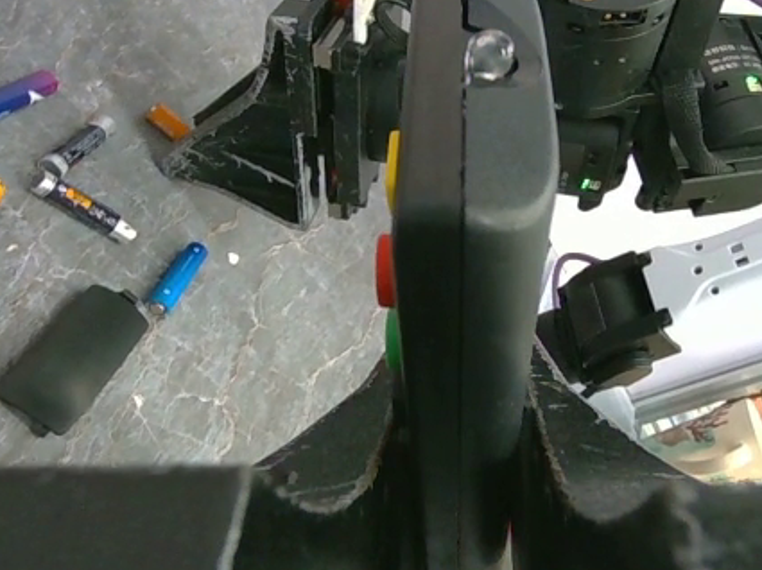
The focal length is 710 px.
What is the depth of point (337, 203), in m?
0.312
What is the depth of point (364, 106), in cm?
28.3
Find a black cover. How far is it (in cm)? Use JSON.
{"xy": [70, 355], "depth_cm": 25.1}
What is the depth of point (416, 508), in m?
0.087
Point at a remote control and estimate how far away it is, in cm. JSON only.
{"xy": [465, 146], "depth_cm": 5.9}
